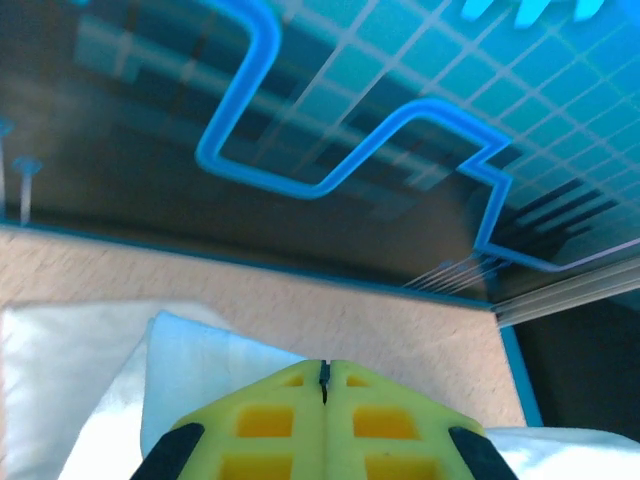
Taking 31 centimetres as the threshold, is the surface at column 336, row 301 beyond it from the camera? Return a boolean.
True
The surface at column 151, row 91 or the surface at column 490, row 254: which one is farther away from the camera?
surface at column 490, row 254
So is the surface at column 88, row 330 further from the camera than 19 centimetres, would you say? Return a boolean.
True
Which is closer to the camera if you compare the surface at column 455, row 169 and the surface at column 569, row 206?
surface at column 455, row 169
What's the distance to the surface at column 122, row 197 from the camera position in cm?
35.7
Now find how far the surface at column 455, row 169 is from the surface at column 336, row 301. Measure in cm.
24.9
